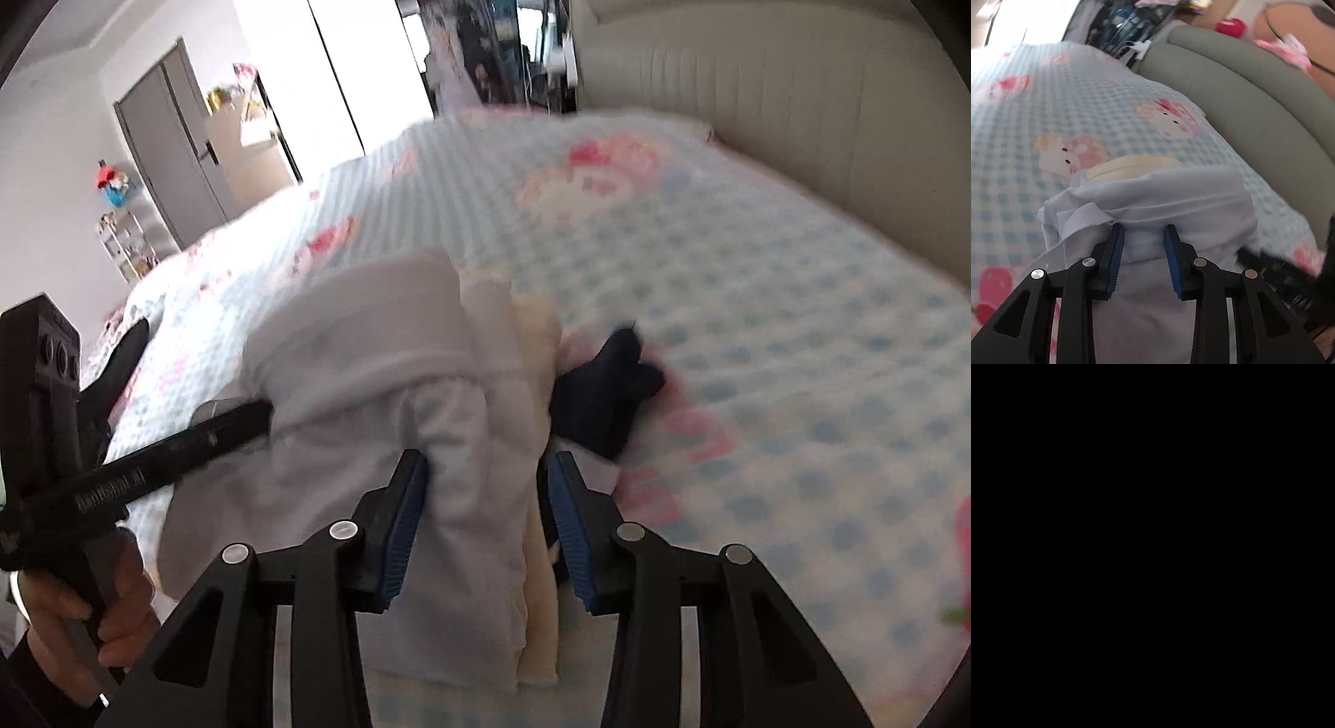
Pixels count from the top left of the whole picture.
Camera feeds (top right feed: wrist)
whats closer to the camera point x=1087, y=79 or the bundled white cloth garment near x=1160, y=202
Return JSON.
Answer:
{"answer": "bundled white cloth garment near x=1160, y=202"}
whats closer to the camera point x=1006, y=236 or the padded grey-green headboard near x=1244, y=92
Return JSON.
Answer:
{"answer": "point x=1006, y=236"}
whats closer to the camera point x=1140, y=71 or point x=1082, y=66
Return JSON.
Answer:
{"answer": "point x=1082, y=66"}
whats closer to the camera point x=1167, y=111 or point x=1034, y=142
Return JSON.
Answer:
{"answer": "point x=1034, y=142"}
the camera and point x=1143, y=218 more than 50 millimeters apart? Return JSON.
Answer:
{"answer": true}
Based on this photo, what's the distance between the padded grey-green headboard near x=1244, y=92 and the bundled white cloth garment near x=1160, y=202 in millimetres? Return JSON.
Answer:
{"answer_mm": 723}
